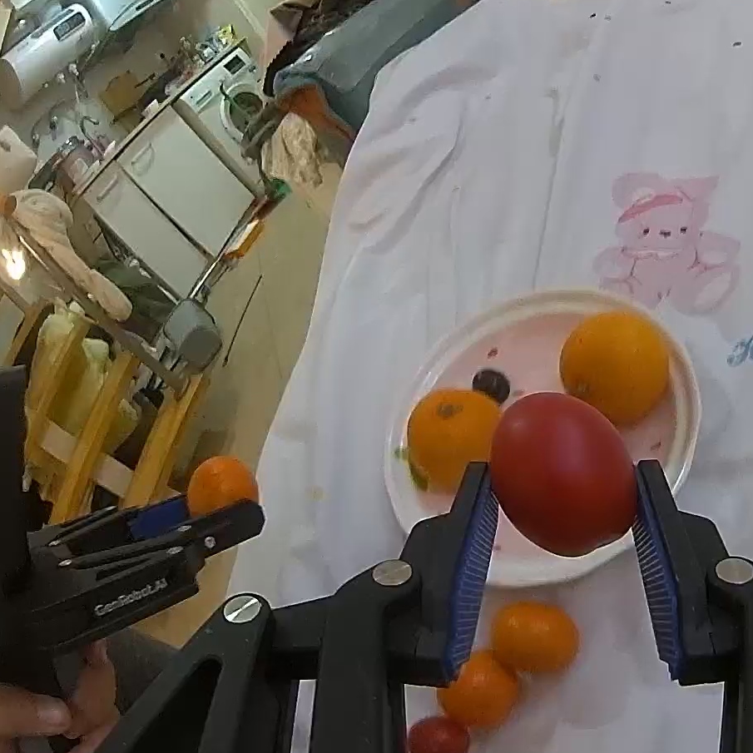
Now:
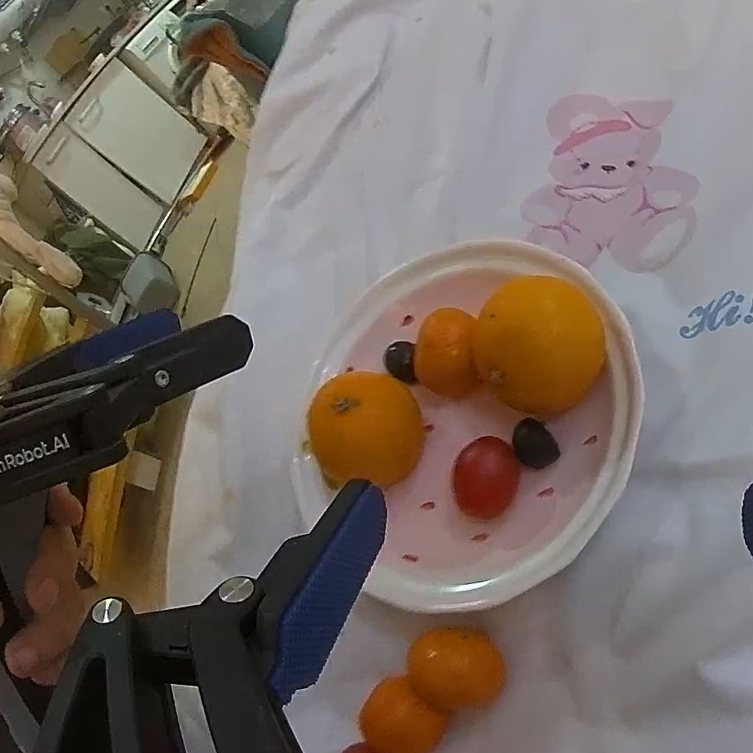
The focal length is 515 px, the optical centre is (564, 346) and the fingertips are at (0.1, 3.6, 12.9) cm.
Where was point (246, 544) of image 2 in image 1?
[333, 540]
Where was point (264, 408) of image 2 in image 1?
[355, 424]
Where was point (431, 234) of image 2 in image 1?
[513, 282]
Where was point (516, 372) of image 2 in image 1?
[602, 383]
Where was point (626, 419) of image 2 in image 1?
[686, 427]
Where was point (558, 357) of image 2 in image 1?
[636, 372]
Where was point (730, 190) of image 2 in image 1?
out of view
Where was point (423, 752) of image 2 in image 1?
[494, 722]
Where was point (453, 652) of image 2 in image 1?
[532, 623]
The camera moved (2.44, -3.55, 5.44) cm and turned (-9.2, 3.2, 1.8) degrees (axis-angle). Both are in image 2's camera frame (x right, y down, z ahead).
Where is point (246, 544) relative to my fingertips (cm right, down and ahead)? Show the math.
Same point in image 1: (333, 540)
Lens distortion: too large to triangulate
Depth by eye ≈ 25.1 cm
Right of the camera ≈ -19.2 cm
Down from the camera ≈ 12.0 cm
From the fingertips = (right, down, depth) - fingertips = (-19.2, 12.0, 25.1) - (0.1, 3.6, 12.9) = (-19.3, 8.4, 12.2) cm
Would closing now pinch that exact spot? no
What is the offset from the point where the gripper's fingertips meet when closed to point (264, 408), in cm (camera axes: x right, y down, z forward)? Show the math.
Same point in image 1: (355, 424)
Lens distortion: too large to triangulate
Depth by eye ≈ 29.3 cm
Right of the camera ≈ -19.6 cm
Down from the camera ≈ 4.1 cm
From the fingertips = (right, down, depth) - fingertips = (-19.6, 4.1, 29.3) - (0.1, 3.6, 12.9) = (-19.7, 0.5, 16.4) cm
Would closing now pinch that exact spot? no
